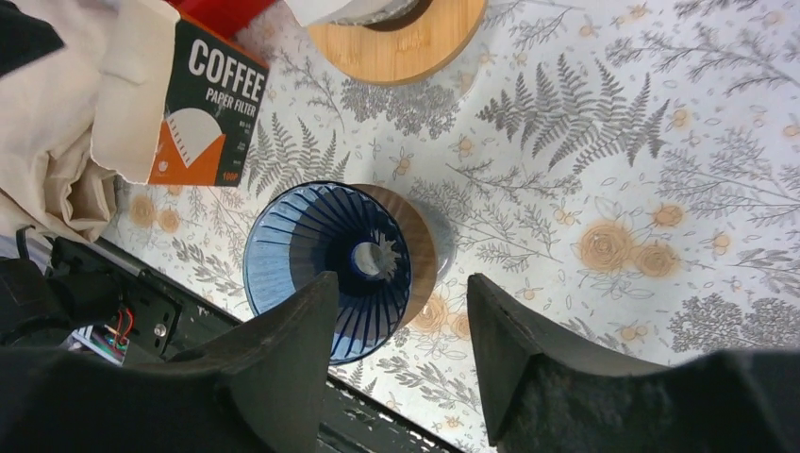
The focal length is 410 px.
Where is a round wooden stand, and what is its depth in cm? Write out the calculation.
Position in the image: (392, 57)
Edge pixels: (330, 61), (477, 27)
Span in the image = √((477 − 330)² + (61 − 27)²) = 151 px
Actual span ≈ 9.2 cm
Distance = focal length × actual span ÷ span in the image = 410 × 9.2 ÷ 151 = 25.0 cm
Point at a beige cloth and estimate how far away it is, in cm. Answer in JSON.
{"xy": [57, 186], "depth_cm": 41.4}
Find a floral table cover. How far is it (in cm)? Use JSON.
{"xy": [598, 174], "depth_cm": 35.3}
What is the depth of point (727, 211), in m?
0.329
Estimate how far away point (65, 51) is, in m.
0.416
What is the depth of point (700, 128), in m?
0.331
